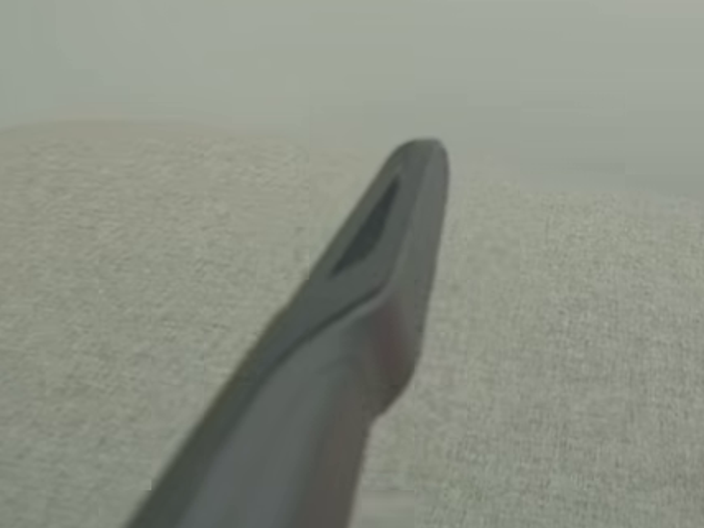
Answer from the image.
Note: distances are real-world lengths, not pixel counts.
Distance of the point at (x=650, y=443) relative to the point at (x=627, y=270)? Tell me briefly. About 91 mm, straight-line.
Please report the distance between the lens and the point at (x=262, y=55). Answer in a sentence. Its depth is about 743 mm.
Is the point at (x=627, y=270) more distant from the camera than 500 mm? no
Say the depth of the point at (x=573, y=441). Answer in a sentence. I'd estimate 245 mm.
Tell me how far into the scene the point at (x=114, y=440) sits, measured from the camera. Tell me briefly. Roughly 267 mm.
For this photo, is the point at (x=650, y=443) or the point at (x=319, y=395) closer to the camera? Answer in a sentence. The point at (x=319, y=395) is the nearer one.
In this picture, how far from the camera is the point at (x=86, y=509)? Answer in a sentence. Its depth is about 249 mm.
